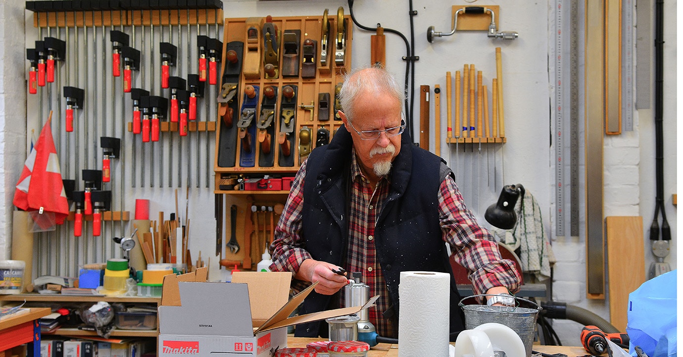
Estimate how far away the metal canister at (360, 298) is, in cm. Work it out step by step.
Opposite edges: (358, 272), (371, 346)
Actual span ≈ 21.6 cm
Span in pixels = √((371 - 358)² + (346 - 272)²) = 75 px
Focal length ≈ 580 px
Depth = focal length × actual span / span in pixels = 580 × 21.6 / 75 = 167.0 cm
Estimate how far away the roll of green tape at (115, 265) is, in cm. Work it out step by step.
Opposite edges: (106, 264), (128, 264)
Actual span ≈ 13.2 cm
Span in pixels = 128 - 106 = 22 px
Depth = focal length × actual span / span in pixels = 580 × 13.2 / 22 = 348.0 cm
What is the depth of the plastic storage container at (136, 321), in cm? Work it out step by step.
Opposite edges: (115, 321), (156, 321)
Actual span ≈ 24.6 cm
Span in pixels = 156 - 115 = 41 px
Depth = focal length × actual span / span in pixels = 580 × 24.6 / 41 = 348.0 cm
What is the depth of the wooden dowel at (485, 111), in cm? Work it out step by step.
Opposite edges: (484, 85), (487, 138)
Actual span ≈ 34.9 cm
Span in pixels = √((487 - 484)² + (138 - 85)²) = 53 px
Depth = focal length × actual span / span in pixels = 580 × 34.9 / 53 = 381.9 cm
